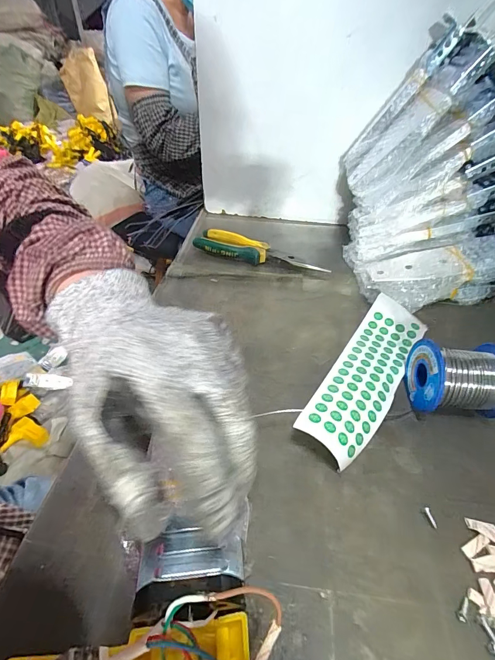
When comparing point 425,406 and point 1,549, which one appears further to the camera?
point 1,549

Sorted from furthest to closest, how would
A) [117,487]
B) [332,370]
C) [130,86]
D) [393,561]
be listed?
[130,86] > [332,370] > [393,561] > [117,487]

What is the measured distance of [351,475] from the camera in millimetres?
261

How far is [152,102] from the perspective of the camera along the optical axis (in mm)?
817

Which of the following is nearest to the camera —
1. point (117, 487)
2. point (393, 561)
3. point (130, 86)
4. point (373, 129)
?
point (117, 487)

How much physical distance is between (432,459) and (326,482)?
92 mm

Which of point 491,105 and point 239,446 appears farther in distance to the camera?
point 491,105

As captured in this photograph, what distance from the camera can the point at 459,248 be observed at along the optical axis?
420 millimetres

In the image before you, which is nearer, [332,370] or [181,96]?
[332,370]

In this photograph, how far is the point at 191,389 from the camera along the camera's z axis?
5.74 inches

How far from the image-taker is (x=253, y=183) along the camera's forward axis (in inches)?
21.84

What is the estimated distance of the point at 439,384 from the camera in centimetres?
27.8

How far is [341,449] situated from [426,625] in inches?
4.18

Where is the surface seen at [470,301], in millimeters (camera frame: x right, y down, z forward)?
(275, -35, 418)

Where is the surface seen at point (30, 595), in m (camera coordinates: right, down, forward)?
(-0.128, 0.157, 0.199)

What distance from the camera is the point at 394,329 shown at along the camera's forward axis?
0.367m

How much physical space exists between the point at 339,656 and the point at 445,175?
45.0 centimetres

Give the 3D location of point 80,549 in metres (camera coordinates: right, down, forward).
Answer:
(-0.108, 0.143, 0.219)

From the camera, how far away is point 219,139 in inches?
21.41

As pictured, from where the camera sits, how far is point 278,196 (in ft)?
1.888

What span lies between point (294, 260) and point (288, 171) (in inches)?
6.92

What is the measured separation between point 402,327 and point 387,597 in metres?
0.245

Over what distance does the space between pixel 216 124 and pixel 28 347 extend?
1.251m
